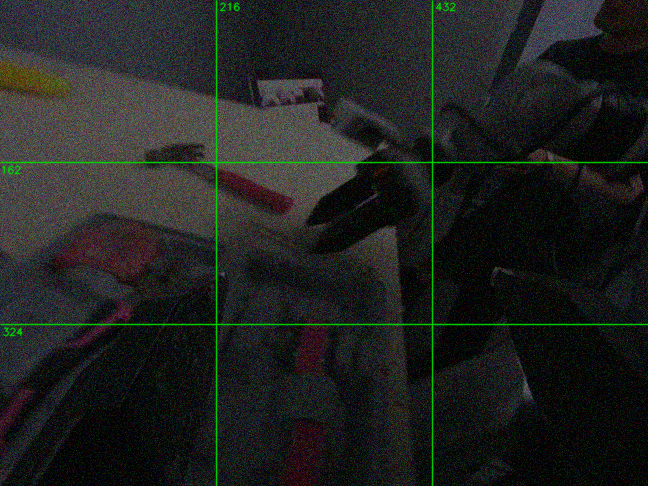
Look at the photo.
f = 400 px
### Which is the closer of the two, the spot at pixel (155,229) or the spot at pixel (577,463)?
spot at pixel (577,463)

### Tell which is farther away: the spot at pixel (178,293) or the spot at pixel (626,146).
spot at pixel (626,146)

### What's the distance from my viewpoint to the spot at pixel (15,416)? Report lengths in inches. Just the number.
7.0

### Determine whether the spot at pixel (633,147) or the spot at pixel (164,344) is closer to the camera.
spot at pixel (164,344)

